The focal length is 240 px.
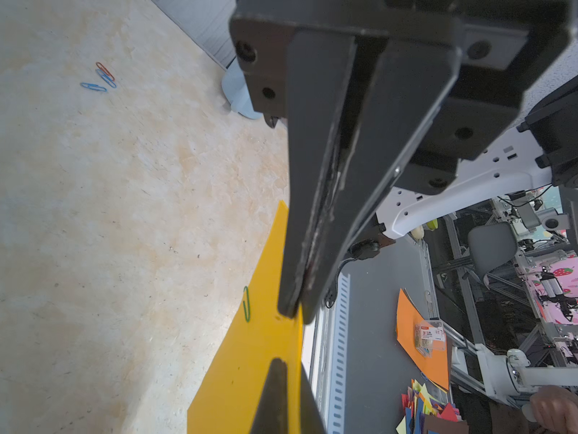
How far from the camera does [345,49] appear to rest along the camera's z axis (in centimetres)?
6.5

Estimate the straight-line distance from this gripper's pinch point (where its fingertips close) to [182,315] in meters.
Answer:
0.24

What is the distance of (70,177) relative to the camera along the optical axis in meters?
0.26

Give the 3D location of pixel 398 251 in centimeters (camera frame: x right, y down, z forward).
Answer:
(33.4, 10.3, 75.4)

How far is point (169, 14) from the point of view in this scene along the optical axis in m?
0.47

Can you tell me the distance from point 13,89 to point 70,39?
0.358 feet

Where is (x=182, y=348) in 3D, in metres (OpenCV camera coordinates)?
(-0.124, 0.143, 0.270)

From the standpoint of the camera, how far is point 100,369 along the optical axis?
217 mm

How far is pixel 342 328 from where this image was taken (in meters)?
0.46

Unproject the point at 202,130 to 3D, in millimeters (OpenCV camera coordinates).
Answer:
(-147, -135, 412)

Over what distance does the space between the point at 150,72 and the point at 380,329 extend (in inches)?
25.22

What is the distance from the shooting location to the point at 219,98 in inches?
18.51

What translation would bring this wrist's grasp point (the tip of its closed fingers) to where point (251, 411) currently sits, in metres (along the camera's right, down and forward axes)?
(-0.012, 0.019, 0.002)

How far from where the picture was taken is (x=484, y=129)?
9.2 centimetres

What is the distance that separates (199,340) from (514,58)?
330mm

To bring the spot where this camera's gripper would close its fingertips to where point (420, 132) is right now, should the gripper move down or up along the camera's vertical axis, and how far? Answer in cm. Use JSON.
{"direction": "up", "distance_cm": 7.5}

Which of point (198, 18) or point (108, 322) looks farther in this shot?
point (198, 18)

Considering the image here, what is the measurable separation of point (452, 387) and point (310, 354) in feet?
1.85

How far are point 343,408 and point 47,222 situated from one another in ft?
1.54

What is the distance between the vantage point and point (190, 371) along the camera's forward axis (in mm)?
266

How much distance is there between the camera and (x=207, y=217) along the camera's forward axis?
35.8cm

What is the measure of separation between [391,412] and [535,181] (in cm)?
44.1

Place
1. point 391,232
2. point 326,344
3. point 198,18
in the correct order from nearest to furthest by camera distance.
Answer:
point 391,232
point 326,344
point 198,18

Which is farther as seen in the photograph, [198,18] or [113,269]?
[198,18]

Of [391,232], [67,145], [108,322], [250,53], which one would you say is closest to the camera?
[250,53]

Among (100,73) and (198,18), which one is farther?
(198,18)

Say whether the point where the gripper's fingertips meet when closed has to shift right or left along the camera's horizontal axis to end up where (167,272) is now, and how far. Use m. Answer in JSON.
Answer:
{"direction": "left", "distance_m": 0.147}
